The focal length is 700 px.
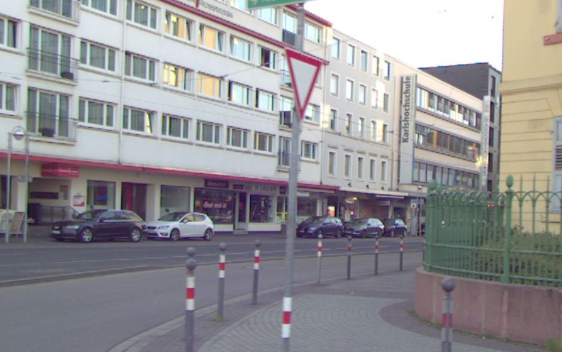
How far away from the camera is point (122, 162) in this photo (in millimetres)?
35557

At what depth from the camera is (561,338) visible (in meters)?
7.62

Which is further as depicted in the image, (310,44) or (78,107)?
(78,107)

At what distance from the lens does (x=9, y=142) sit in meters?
31.9

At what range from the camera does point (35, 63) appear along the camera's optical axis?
110ft

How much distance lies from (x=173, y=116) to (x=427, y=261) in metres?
33.6

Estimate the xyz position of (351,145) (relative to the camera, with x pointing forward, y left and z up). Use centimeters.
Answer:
(6000, -607, 249)

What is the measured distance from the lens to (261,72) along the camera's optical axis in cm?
4876

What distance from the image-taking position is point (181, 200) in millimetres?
42578

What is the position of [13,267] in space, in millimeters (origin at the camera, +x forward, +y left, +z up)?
(13934, 5367, -1761)

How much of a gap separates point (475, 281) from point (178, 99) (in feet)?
114

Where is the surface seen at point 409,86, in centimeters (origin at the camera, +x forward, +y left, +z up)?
(6671, -1220, 814)

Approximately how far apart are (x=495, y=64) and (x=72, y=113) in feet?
78.9

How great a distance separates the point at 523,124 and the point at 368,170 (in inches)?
1864

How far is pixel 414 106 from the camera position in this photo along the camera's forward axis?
7146 centimetres

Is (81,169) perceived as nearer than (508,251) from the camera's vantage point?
No

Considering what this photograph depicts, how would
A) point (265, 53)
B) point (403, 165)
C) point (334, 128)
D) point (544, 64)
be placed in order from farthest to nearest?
1. point (403, 165)
2. point (334, 128)
3. point (544, 64)
4. point (265, 53)

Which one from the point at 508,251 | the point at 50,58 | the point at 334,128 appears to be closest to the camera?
the point at 508,251

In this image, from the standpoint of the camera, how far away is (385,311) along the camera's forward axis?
951 centimetres

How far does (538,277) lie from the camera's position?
7.88 m

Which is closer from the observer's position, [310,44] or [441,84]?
[310,44]

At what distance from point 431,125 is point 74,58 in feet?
157

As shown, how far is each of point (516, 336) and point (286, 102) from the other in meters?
4.10
